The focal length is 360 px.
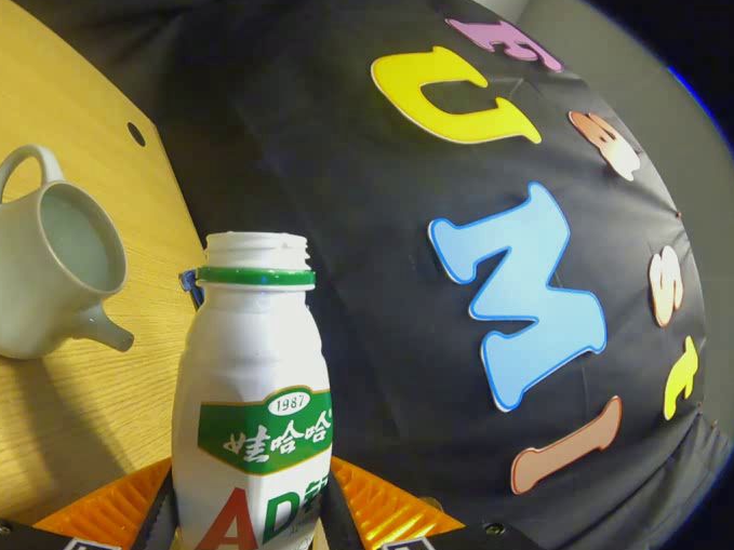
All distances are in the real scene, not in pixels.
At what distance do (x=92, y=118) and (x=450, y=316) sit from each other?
60.3 centimetres

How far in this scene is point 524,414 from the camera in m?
0.53

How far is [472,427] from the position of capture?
20.55 inches

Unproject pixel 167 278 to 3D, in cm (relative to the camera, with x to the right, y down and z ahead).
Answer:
(-21.5, 0.0, 33.1)

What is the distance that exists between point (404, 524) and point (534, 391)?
1.834 ft

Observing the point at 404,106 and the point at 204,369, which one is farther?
the point at 404,106

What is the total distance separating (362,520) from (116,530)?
76 millimetres

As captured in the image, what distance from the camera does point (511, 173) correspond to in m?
0.58

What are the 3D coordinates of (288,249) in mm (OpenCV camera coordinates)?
(-23, -9, 102)

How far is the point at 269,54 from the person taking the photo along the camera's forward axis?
0.53 meters

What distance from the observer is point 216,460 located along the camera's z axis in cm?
8.0

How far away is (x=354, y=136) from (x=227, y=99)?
9.40 inches

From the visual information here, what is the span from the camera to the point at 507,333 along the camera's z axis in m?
0.54

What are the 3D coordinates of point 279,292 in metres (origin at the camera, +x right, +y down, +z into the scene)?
(-0.025, 0.006, 0.098)

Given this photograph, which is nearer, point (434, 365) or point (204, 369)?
point (204, 369)

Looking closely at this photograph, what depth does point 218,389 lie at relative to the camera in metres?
0.08

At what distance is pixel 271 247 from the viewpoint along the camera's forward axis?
3.89 inches

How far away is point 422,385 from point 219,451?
47.7cm

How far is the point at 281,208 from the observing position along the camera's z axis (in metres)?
0.55

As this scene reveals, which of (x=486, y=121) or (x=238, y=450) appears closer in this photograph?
(x=238, y=450)

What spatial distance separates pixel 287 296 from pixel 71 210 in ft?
0.28
